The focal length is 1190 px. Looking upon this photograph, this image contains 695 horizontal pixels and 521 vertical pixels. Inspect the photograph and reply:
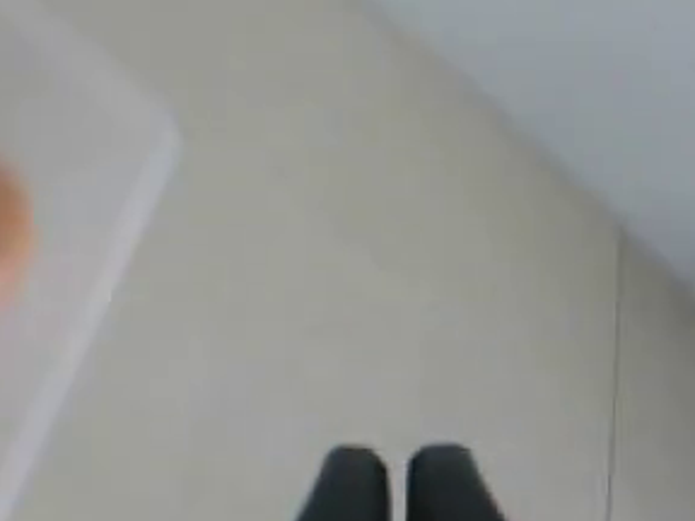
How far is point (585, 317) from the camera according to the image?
552 mm

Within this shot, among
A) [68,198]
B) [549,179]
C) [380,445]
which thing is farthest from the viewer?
[549,179]

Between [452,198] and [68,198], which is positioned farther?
[452,198]

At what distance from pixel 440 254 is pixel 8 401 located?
20.7 cm

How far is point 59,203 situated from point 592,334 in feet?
0.950

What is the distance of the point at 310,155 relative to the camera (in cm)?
43.7

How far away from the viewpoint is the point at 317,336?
0.414m

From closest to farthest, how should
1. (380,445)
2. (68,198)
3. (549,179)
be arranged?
(68,198) → (380,445) → (549,179)

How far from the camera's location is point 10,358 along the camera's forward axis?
0.324 meters

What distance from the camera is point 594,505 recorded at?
519 millimetres

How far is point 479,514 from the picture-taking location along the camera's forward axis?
10.1 cm

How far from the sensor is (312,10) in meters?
0.461

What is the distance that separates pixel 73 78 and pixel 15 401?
102 mm

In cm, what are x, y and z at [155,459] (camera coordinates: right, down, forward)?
(-5.5, 5.8, 35.2)

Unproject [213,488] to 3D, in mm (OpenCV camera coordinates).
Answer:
(-40, 69, 366)

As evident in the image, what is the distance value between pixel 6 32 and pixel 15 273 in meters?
0.101

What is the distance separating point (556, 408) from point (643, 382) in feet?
0.249

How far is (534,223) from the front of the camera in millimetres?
541

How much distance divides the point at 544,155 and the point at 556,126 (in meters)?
0.027

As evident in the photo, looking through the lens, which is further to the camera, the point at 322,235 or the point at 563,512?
the point at 563,512

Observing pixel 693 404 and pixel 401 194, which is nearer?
pixel 401 194

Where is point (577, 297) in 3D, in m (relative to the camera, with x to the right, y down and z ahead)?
(0.108, 0.018, 0.553)

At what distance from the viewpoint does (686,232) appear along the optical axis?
1.927 ft
